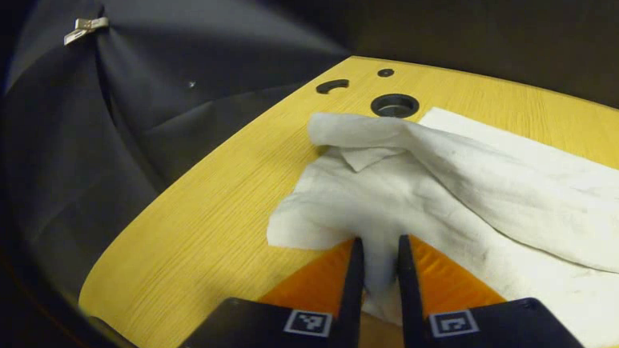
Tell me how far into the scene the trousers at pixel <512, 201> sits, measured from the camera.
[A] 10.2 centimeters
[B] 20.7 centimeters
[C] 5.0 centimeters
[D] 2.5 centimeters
A

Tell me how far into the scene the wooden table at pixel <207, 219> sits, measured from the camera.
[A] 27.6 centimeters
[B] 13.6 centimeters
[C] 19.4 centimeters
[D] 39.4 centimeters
C

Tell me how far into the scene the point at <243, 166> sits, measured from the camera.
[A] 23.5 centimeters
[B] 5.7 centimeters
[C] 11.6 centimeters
A

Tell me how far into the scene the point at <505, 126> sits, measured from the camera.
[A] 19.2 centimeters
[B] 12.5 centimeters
A

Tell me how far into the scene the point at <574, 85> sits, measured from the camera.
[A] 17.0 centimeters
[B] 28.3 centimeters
A

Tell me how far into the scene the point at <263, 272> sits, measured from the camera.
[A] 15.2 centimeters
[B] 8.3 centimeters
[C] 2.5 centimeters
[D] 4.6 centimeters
A

